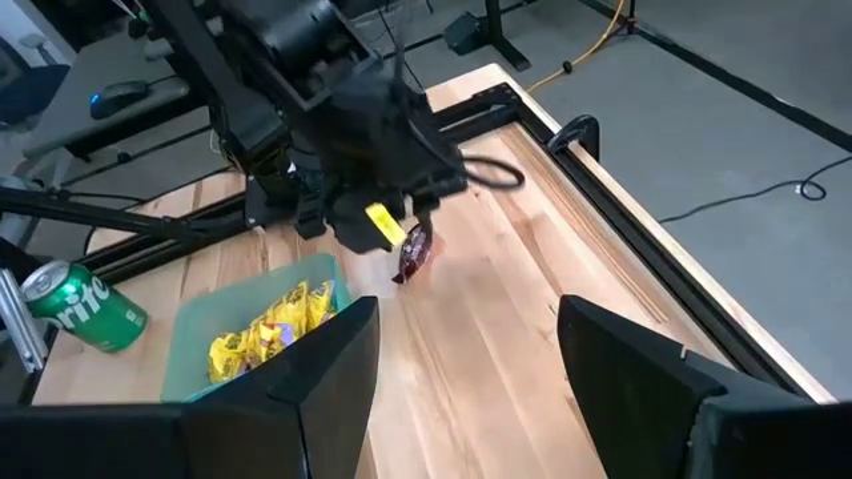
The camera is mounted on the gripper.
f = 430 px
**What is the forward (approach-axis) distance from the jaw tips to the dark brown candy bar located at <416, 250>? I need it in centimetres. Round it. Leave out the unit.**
38

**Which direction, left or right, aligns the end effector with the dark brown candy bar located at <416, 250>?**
left

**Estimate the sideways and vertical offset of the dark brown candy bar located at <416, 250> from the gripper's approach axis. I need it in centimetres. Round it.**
left: 3, down: 14

